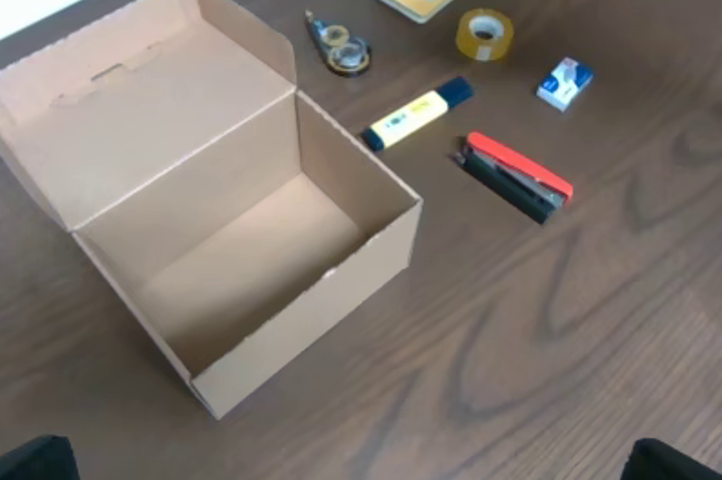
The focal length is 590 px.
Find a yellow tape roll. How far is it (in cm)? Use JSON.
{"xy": [482, 30], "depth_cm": 60.1}
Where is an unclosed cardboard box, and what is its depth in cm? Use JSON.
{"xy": [237, 215], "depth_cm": 50.3}
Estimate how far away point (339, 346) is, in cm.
45.4
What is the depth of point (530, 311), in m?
0.470
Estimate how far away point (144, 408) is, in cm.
43.0
